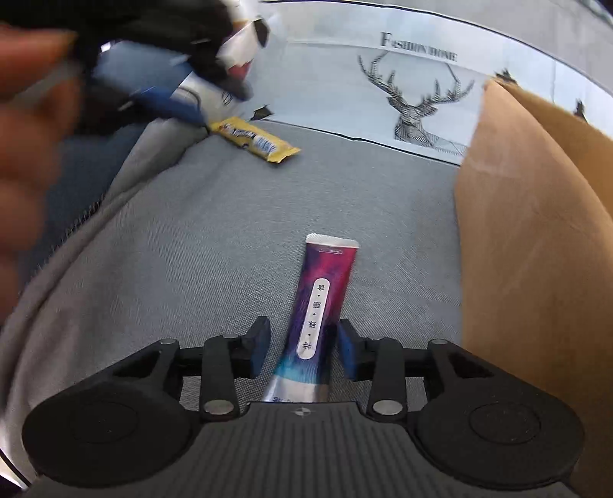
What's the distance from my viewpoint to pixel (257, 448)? 1.8 inches
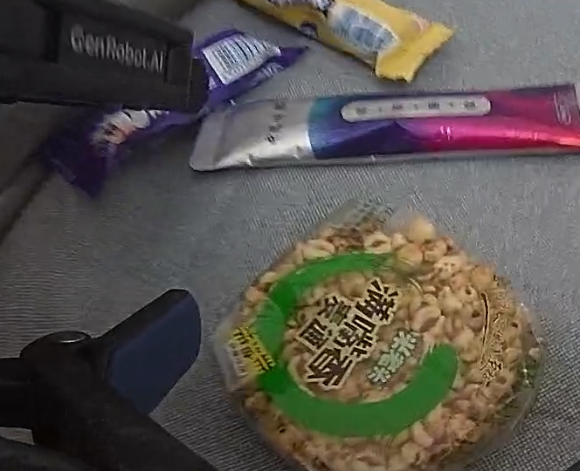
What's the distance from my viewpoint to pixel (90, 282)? 9.1 inches
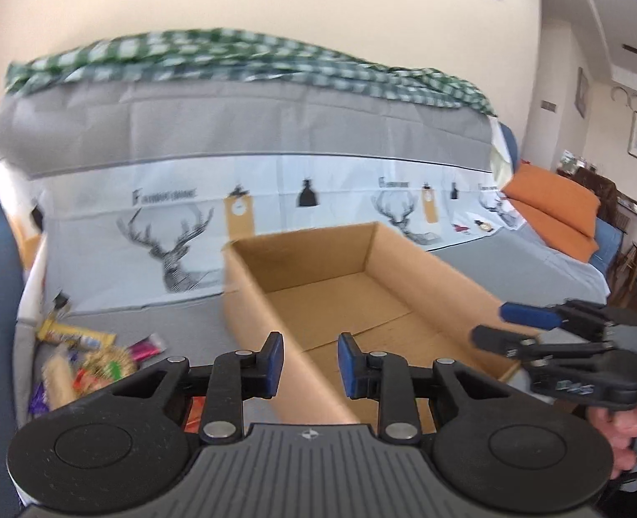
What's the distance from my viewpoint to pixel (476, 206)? 44.3 inches
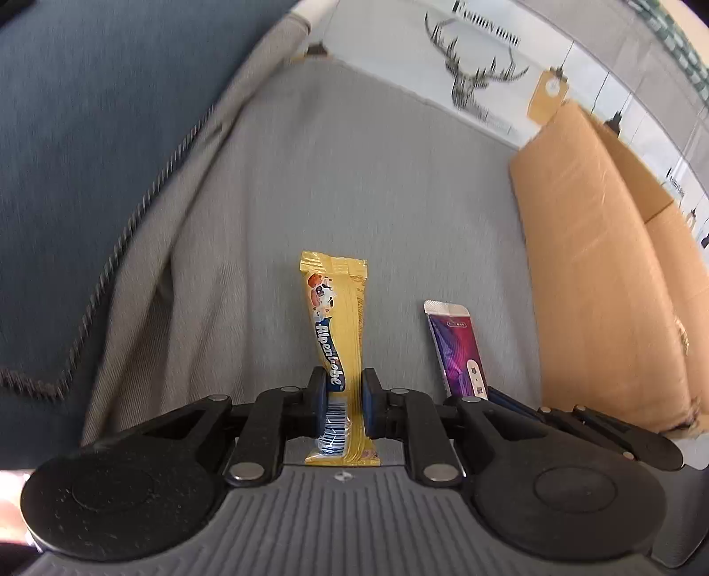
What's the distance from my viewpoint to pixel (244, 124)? 9.6 inches
